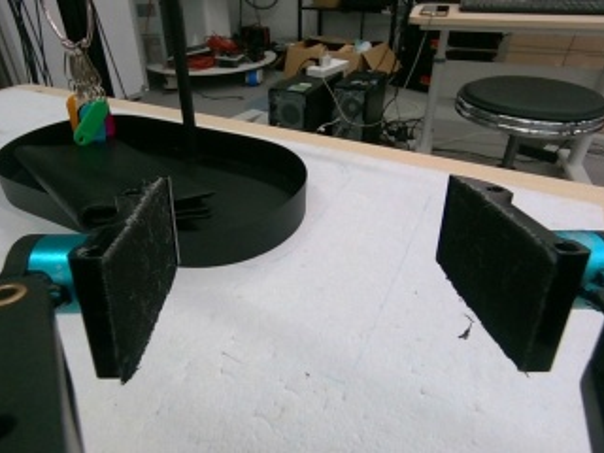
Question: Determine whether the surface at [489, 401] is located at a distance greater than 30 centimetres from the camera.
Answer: no

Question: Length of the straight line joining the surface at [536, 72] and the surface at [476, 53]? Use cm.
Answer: The Euclidean distance from the surface at [536, 72] to the surface at [476, 53] measures 81.8 centimetres.

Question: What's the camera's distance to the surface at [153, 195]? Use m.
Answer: Along the camera's viewing axis, the surface at [153, 195] is 0.101 metres out.

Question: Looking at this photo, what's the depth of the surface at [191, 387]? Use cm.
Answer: Seen from the camera, the surface at [191, 387] lies at a depth of 19.7 centimetres.

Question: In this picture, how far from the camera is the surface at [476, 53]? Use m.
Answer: The camera is separated from the surface at [476, 53] by 2.306 metres.

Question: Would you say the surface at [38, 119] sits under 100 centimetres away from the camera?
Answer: yes

